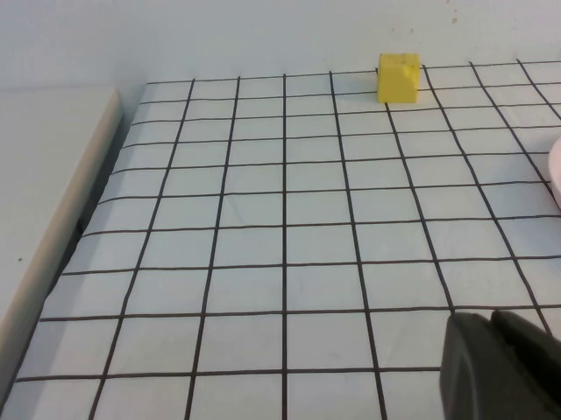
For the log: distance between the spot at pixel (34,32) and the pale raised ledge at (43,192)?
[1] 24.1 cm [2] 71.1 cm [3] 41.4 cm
[1] 24.1 cm
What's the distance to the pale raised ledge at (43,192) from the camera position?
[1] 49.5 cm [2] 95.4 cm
[1] 49.5 cm
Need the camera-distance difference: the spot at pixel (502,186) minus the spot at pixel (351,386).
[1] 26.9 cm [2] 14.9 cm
[2] 14.9 cm
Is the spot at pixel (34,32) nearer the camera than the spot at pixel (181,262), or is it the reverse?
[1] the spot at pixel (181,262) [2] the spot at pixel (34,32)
[1] the spot at pixel (181,262)
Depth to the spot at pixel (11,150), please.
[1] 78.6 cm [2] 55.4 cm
[2] 55.4 cm
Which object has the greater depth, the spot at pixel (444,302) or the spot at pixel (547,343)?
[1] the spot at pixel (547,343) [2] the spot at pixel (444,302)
[2] the spot at pixel (444,302)
